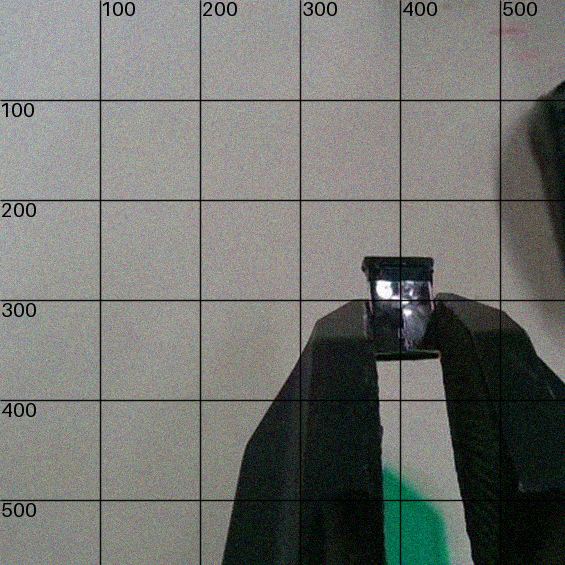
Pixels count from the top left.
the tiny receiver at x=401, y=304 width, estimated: 11 mm
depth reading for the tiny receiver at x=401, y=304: 101 mm
